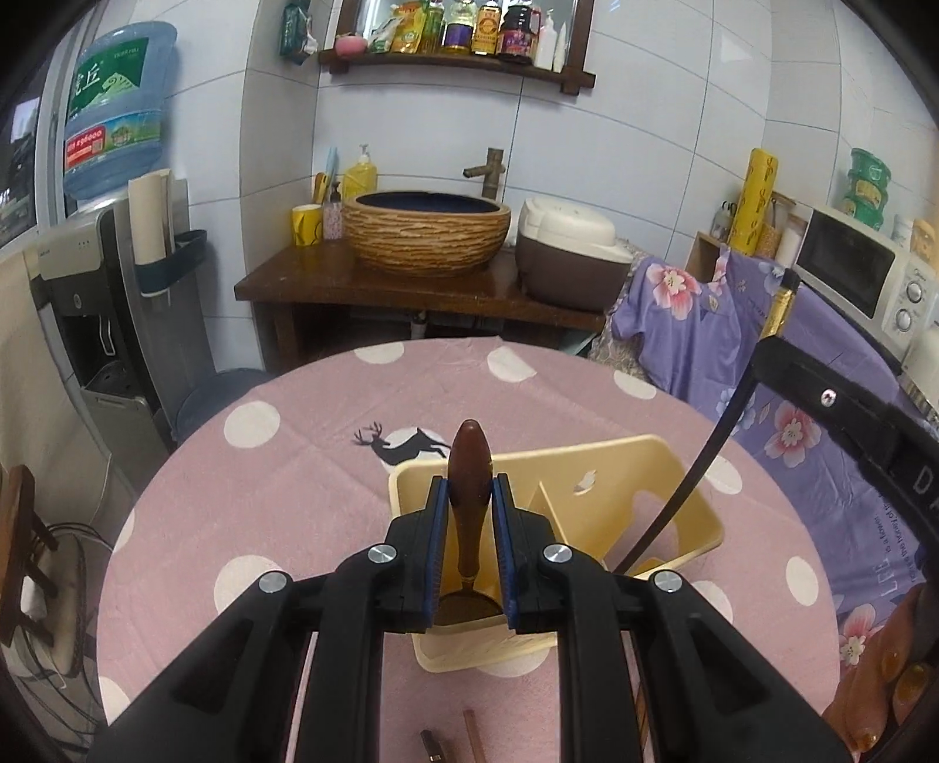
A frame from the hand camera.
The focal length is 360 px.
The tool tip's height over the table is 15.9 cm.
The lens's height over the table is 26.7 cm.
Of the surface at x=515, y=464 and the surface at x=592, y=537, the surface at x=592, y=537 is lower.
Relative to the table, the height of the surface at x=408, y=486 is 14.5 cm.
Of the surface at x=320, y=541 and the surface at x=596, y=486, the surface at x=596, y=486 is higher.
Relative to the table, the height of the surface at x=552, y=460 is 14.7 cm.
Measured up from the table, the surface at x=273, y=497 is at 0.0 cm.
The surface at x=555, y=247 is 12.1 cm above the table.
